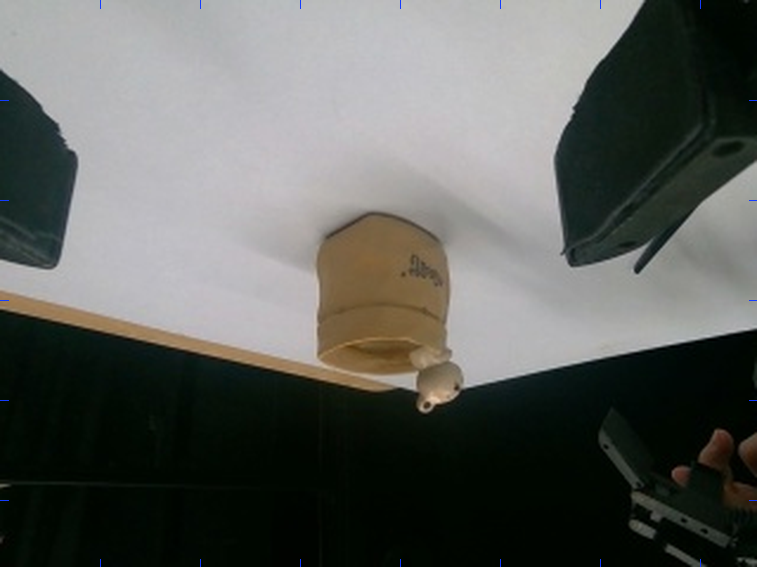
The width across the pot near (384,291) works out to 7.6 cm.
